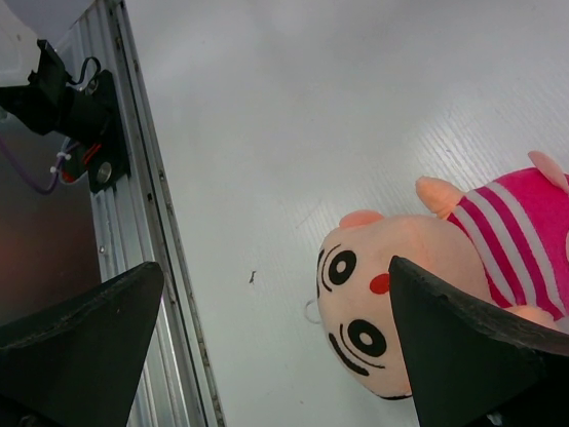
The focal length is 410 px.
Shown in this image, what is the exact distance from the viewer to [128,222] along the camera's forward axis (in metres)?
0.49

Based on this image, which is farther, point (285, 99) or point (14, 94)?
point (14, 94)

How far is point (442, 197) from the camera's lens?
9.66 inches

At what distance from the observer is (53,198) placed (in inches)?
23.82

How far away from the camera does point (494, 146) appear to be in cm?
29.2

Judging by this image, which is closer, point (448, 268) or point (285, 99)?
point (448, 268)

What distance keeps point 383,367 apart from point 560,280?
0.10 metres

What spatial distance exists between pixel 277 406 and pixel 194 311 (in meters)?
0.13

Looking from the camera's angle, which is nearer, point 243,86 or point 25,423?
point 25,423

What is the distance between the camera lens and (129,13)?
0.64 meters

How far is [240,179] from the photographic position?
1.367ft

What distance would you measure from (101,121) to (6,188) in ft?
0.94

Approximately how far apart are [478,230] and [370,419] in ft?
0.52

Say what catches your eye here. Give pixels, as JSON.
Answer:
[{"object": "doll", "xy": [385, 306]}]

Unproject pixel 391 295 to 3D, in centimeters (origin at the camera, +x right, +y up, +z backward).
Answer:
(3.8, -2.9, -14.4)

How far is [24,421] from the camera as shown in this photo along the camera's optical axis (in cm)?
7.2

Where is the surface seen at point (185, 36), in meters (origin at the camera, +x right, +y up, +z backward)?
(-0.131, 0.235, -0.538)

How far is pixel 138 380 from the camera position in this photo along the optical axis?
12.4 cm
